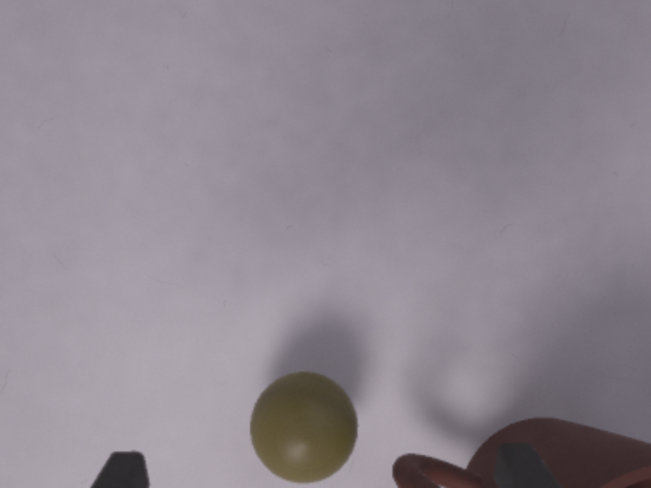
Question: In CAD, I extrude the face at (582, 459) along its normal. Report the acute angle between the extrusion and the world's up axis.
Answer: about 85°

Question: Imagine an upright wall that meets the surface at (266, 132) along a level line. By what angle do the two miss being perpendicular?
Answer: about 0°

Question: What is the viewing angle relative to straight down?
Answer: about 6°

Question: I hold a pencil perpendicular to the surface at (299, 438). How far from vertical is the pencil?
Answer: about 8°

